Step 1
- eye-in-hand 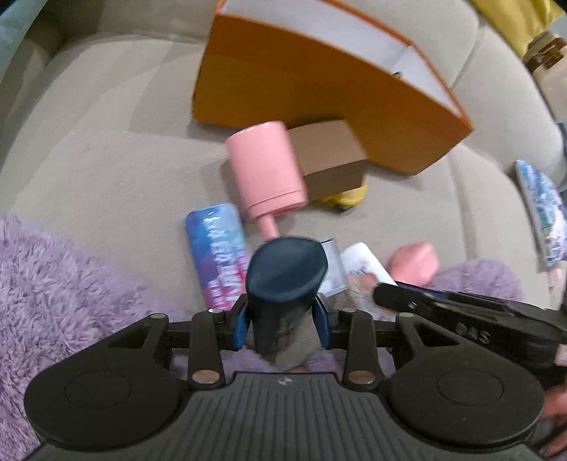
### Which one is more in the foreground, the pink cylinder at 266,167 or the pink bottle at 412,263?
The nearer one is the pink cylinder.

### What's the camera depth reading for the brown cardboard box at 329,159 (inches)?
The camera is 8.5 in from the brown cardboard box at 329,159.

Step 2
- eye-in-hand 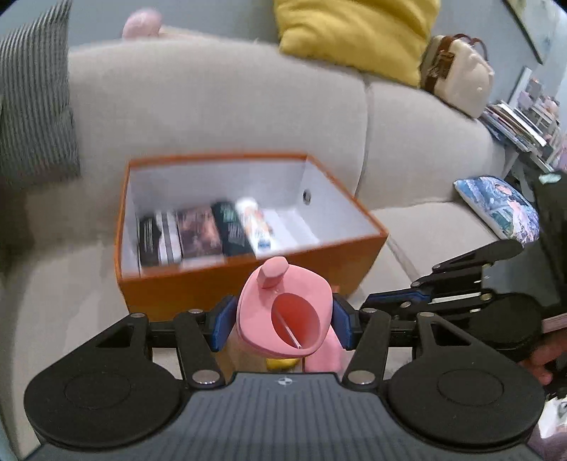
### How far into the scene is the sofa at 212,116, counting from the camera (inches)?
Roughly 13.9 in.

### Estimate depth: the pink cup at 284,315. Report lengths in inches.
About 5.0 in from the camera.

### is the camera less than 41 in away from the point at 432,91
yes

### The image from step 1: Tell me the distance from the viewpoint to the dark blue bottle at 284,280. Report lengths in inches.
That's 4.2 in.

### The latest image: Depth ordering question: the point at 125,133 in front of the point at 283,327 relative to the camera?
no

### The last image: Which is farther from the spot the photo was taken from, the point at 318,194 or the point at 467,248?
The point at 467,248 is the more distant one.

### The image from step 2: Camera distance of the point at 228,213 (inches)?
Approximately 15.8 in.

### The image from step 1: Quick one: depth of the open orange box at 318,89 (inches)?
The depth is 8.1 in.

